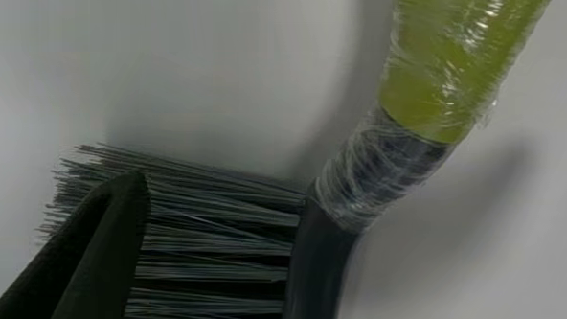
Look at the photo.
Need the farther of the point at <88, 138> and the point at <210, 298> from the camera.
the point at <88, 138>
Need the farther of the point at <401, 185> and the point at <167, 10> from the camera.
the point at <167, 10>
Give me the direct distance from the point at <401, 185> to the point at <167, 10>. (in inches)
approximately 3 in
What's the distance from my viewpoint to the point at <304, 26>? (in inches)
approximately 6 in
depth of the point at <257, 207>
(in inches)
approximately 6 in
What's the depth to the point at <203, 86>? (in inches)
approximately 6 in
